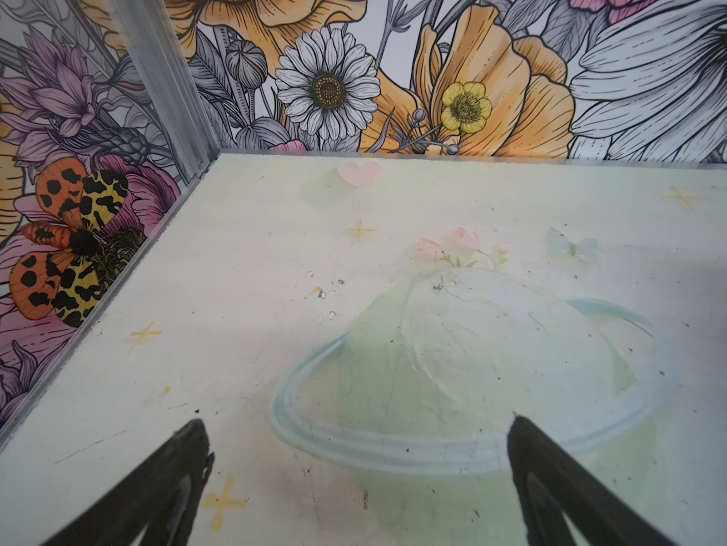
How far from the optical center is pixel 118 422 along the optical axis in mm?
205

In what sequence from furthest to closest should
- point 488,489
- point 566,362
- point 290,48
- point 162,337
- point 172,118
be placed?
1. point 172,118
2. point 290,48
3. point 162,337
4. point 566,362
5. point 488,489

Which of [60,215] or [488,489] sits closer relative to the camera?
[488,489]

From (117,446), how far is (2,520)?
0.196 feet

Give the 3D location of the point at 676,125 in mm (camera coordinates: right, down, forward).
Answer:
(362, -159, 352)

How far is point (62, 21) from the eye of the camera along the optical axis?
265mm

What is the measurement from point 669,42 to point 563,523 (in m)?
0.432

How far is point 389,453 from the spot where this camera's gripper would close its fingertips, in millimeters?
108

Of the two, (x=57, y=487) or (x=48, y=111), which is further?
(x=48, y=111)

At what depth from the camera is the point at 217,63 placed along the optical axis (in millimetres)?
372

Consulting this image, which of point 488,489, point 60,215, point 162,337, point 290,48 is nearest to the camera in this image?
point 488,489

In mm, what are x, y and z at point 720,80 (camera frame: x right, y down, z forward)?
(372, -187, 316)

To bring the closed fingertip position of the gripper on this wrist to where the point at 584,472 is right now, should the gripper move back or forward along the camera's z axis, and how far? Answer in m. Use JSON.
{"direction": "back", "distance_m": 0.023}

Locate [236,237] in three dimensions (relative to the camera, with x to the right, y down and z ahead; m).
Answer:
(-0.130, -0.034, 0.309)

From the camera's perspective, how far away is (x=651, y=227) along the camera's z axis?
0.294m

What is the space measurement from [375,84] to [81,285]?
1.239 ft

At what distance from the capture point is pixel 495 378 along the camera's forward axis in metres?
0.213

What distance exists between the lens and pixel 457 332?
0.234 m

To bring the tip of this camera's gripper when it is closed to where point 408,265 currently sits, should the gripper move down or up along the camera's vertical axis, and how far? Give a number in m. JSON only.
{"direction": "up", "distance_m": 0.055}

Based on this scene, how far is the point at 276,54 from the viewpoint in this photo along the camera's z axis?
356mm

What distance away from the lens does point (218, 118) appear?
421 mm

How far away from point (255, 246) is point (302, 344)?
117mm

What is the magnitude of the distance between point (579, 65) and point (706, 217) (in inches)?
7.42

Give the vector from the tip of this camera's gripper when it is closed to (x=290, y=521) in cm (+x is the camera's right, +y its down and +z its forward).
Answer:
(-3.8, 7.8, 7.5)

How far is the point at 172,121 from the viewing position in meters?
0.397

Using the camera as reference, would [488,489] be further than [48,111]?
No

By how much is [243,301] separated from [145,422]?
3.90 inches
